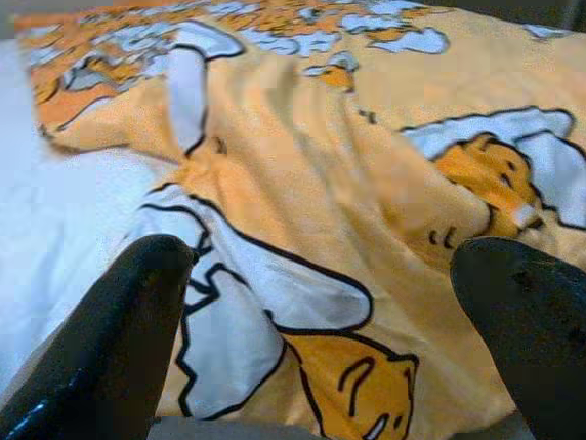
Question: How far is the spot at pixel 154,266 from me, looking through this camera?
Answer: 8.3 centimeters

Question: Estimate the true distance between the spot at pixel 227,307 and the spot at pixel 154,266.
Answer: 24.0 centimeters

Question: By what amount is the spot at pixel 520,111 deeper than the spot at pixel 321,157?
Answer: 12.3 centimeters

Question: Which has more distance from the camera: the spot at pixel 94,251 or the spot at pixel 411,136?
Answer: the spot at pixel 411,136

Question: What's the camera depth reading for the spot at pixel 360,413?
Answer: 32.7 centimeters

